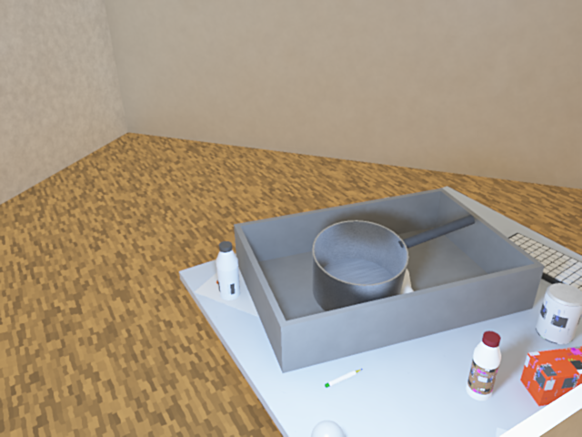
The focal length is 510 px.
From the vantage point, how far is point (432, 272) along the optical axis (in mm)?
1293

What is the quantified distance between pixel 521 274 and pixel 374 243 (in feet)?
1.050

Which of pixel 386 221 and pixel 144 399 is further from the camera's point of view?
pixel 144 399

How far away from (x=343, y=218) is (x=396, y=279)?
1.234 ft

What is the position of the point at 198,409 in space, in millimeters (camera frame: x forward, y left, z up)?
(2052, 370, -764)

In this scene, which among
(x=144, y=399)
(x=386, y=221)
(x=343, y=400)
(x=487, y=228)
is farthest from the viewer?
(x=144, y=399)

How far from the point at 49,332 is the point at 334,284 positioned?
193.9 centimetres

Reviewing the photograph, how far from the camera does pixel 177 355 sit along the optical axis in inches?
90.93

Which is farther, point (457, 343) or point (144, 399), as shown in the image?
point (144, 399)

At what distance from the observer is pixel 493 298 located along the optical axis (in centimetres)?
111.0

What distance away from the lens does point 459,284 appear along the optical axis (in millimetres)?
1060

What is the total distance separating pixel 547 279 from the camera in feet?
4.122

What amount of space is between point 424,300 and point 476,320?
0.168m

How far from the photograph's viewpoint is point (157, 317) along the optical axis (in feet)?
8.323

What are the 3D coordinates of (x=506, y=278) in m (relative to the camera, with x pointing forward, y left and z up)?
(1.092, -0.459, -0.127)

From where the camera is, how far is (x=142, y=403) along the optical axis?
2.079 meters

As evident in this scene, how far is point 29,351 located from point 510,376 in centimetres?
212.8

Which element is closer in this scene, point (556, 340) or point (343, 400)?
point (343, 400)

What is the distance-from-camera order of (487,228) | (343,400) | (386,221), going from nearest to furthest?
(343,400) → (487,228) → (386,221)

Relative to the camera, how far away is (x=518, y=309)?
1.159 metres

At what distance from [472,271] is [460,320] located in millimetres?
222

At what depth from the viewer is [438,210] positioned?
4.773 ft

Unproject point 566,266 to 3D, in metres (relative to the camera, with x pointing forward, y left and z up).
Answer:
(1.289, -0.695, -0.120)
